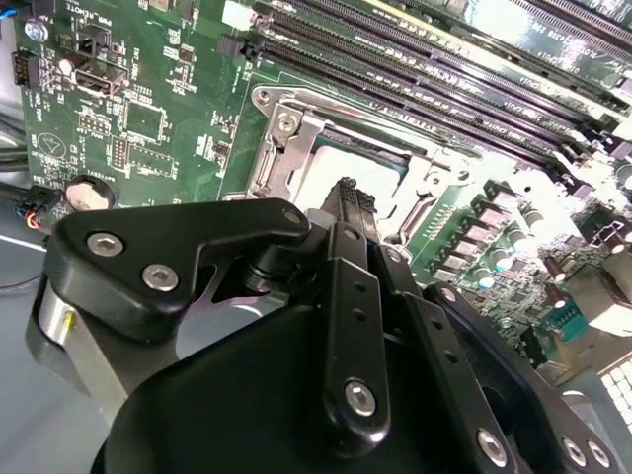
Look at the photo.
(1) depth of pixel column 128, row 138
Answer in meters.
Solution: 0.174 metres.
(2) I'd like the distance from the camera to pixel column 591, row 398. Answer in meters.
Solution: 0.206 metres.
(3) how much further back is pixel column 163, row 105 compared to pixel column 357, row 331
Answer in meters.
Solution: 0.087 metres.
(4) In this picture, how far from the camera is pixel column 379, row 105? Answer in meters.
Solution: 0.156 metres.
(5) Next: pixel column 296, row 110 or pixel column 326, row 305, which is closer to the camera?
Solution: Pixel column 326, row 305.
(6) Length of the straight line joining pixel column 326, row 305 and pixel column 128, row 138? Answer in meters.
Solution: 0.137 metres.
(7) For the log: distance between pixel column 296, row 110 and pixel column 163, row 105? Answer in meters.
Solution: 0.057 metres.
